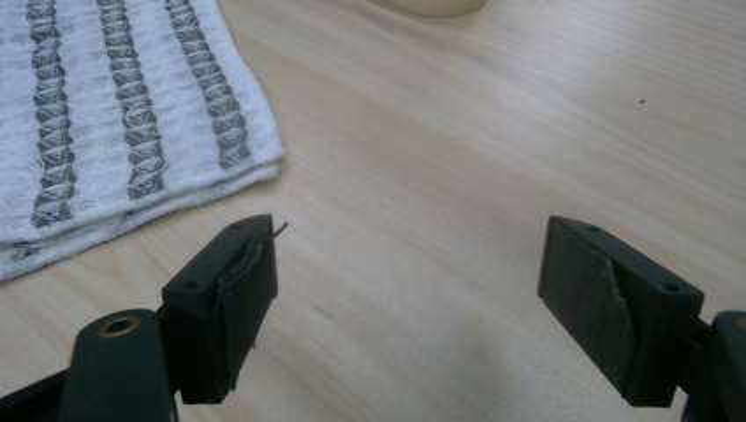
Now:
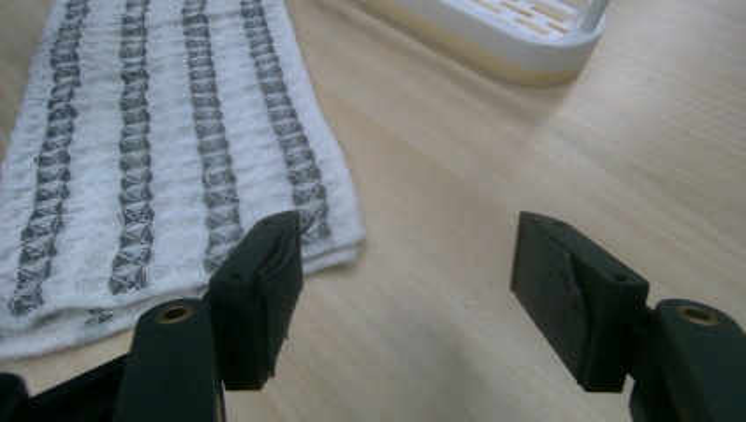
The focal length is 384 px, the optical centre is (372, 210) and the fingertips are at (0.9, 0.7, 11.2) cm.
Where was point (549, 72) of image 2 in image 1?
[457, 2]
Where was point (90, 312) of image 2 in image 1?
[15, 245]
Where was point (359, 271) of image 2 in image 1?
[282, 187]
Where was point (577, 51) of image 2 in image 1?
out of view
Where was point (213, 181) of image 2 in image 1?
[134, 123]
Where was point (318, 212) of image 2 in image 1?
[238, 139]
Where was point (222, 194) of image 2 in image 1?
[144, 132]
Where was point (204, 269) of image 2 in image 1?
[129, 198]
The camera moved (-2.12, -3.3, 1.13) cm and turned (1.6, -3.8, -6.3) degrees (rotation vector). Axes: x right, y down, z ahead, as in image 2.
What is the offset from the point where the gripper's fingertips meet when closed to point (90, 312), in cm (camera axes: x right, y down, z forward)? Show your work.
Same point in image 1: (15, 245)
Lens distortion: small
Without the rotation = (15, 245) rotated by (-1.6, 3.8, 6.3) degrees = (57, 218)
Disparity in y = 218 - 312 = -94 px
Pixels from centre = 218 - 210 = 8 px
Depth = (focal length × move down - pixels from centre × move ahead) / disparity = (384 × (-3.3) - 8 × 1.13) / (-94) = (-1267.2 - 9.04) / (-94) = -1276.24 / (-94) = 13.6 cm
Right of the camera = (x - centre x) × depth / focal length = (90 - 372) × 13.6 / 384 = -10.0 cm
Down from the camera = (y - centre y) × depth / focal length = (312 - 210) × 13.6 / 384 = 3.6 cm
Offset = (right, down, depth) - fingertips = (-10.0, 3.6, 13.6) - (0.9, 0.7, 11.2) = (-10.9, 2.9, 2.4) cm
Would closing now pinch that exact spot? no
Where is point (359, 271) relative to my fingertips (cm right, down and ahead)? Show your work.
Same point in image 1: (282, 187)
Lens distortion: small
Without the rotation = (282, 187) rotated by (-1.6, 3.8, 6.3) degrees = (311, 190)
Disparity in y = 190 - 271 = -81 px
Pixels from centre = 190 - 210 = -20 px
Depth = (focal length × move down - pixels from centre × move ahead) / disparity = (384 × (-3.3) - (-20) × 1.13) / (-81) = (-1267.2 - (-22.6)) / (-81) = -1244.6 / (-81) = 15.4 cm
Right of the camera = (x - centre x) × depth / focal length = (359 - 372) × 15.4 / 384 = -0.5 cm
Down from the camera = (y - centre y) × depth / focal length = (271 - 210) × 15.4 / 384 = 2.4 cm
Offset = (right, down, depth) - fingertips = (-0.5, 2.4, 15.4) - (0.9, 0.7, 11.2) = (-1.4, 1.7, 4.2) cm
Would closing now pinch that exact spot? no
